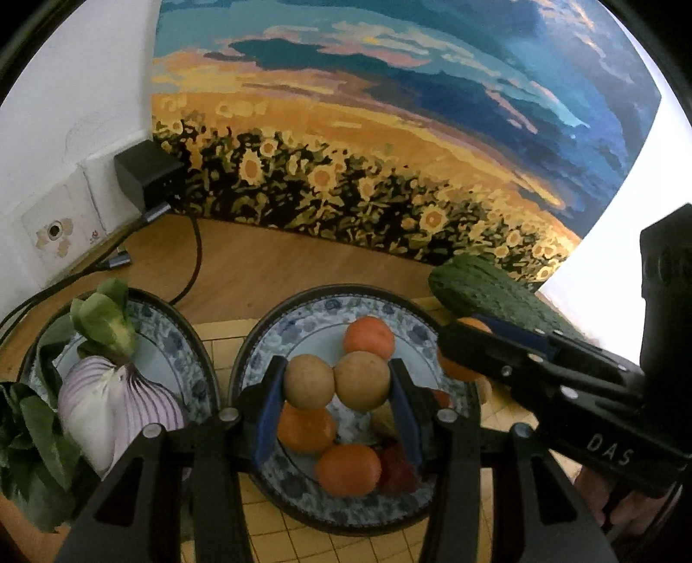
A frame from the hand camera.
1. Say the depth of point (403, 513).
The depth of point (403, 513) is 11.9 cm.
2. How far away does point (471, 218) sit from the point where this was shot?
The camera is separated from point (471, 218) by 23.0 cm.
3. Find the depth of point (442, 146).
From the viewpoint of this photo, point (442, 146) is 17.8 cm away.
